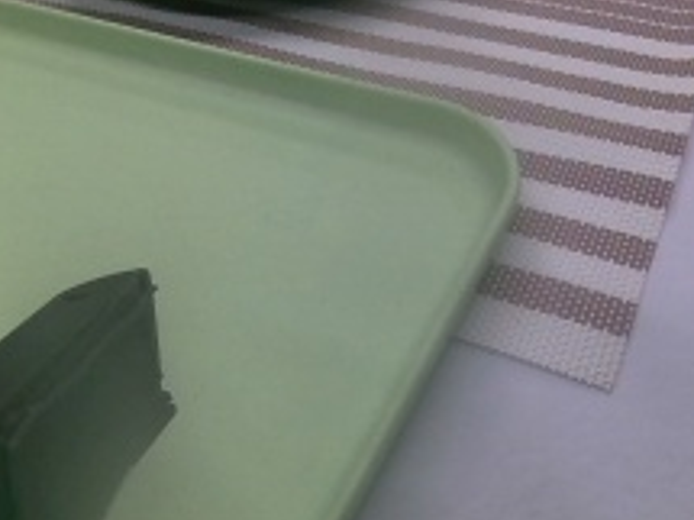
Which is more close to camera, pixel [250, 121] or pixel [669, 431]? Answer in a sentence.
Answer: Pixel [669, 431] is the nearer one.
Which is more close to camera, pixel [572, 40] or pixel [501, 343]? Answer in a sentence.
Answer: Pixel [501, 343] is the nearer one.
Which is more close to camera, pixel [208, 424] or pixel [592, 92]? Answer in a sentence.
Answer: Pixel [208, 424] is the nearer one.
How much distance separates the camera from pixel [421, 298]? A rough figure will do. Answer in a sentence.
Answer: Pixel [421, 298] sits about 6 inches away.
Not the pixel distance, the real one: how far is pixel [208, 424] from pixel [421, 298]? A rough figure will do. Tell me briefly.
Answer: 2 inches or so.
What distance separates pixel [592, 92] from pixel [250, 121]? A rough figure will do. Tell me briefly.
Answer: Roughly 4 inches.
